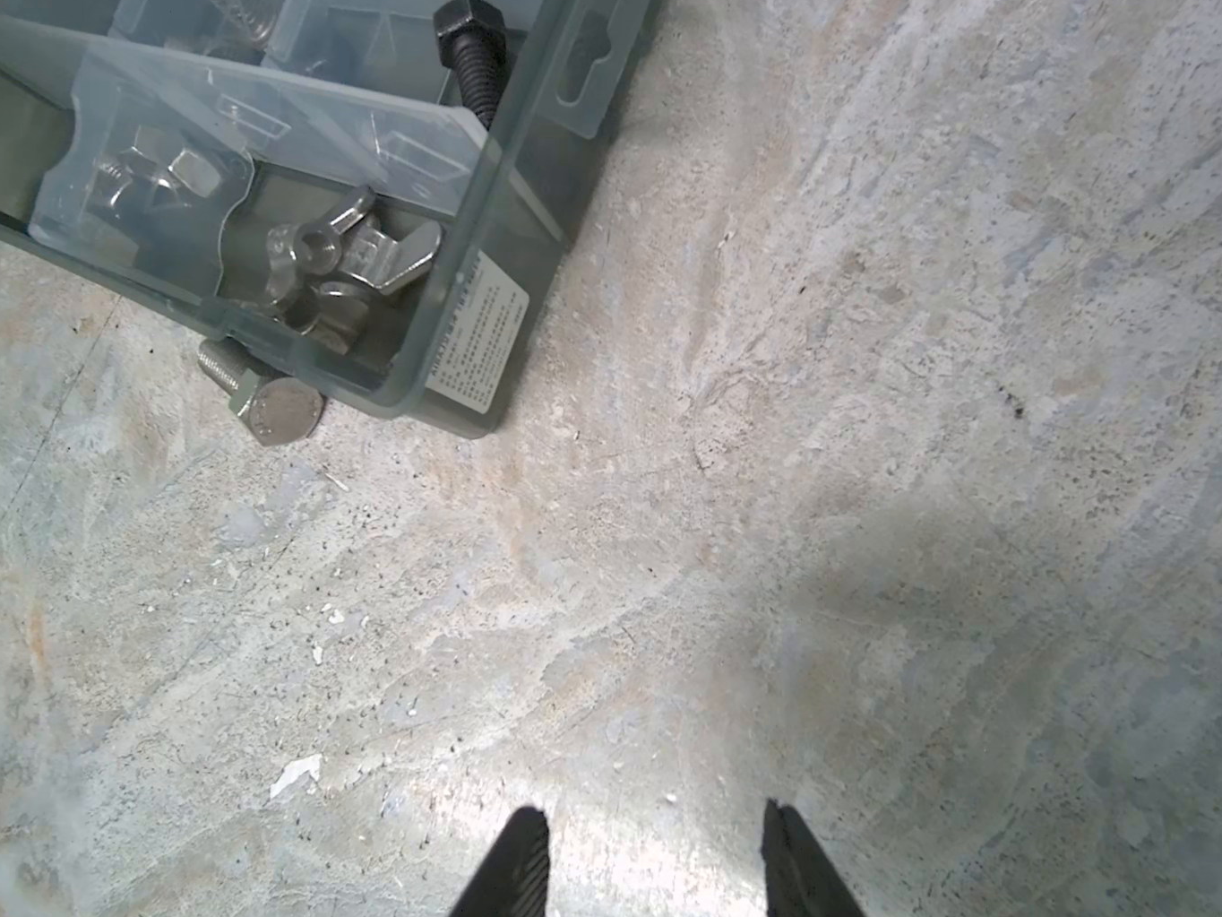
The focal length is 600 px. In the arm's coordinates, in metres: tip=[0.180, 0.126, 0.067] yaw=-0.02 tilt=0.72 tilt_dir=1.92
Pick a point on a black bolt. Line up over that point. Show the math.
Black bolt: at (467, 22)
Spot straight below the gripper: (714, 755)
Gap right in the image ≈ -0.068 m
Gap up in the image ≈ 0.203 m
Image right, in the arm's axes = (cos(yaw), sin(yaw)) = (cos(-0.02), sin(-0.02)) = (1.000, -0.020)
Image up, in the arm's axes = (-sin(yaw), cos(yaw)) = (0.020, 1.000)
Move = gap right * image right + gap up * image up = -0.068 * (1.000, -0.020) + 0.203 * (0.020, 1.000) = (-0.064, 0.204) m
Target = tip + move = (0.180, 0.126) + (-0.064, 0.204) = (0.116, 0.330) m
Length of the move = sqrt((-0.064)^2 + 0.204^2) = 0.214 m
Lined up before the move (within 0.02 m)? 0.214 >= 0.02, so no
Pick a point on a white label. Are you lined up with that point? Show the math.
White label: at (496, 303)
Spot straight below the gripper: (714, 755)
Gap right in the image ≈ -0.051 m
Gap up in the image ≈ 0.110 m
Image right, in the arm's axes = (cos(yaw), sin(yaw)) = (cos(-0.02), sin(-0.02)) = (1.000, -0.020)
Image up, in the arm's axes = (-sin(yaw), cos(yaw)) = (0.020, 1.000)
Move = gap right * image right + gap up * image up = -0.051 * (1.000, -0.020) + 0.110 * (0.020, 1.000) = (-0.049, 0.111) m
Target = tip + move = (0.180, 0.126) + (-0.049, 0.111) = (0.131, 0.237) m
Length of the move = sqrt((-0.049)^2 + 0.111^2) = 0.121 m
Lined up (within 0.02 m)? 0.121 >= 0.02, so no
